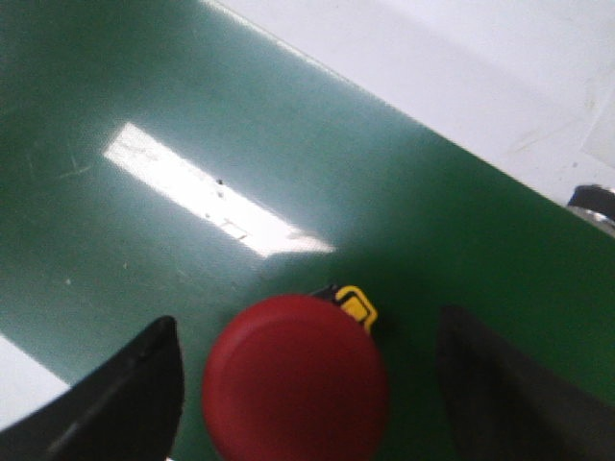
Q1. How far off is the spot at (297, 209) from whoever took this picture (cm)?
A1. 17.5 centimetres

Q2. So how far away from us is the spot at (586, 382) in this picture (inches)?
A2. 6.5 inches

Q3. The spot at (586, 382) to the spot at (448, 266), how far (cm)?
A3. 6.1 centimetres

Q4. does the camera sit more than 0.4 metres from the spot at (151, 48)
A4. nope

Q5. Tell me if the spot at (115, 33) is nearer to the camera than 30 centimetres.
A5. yep

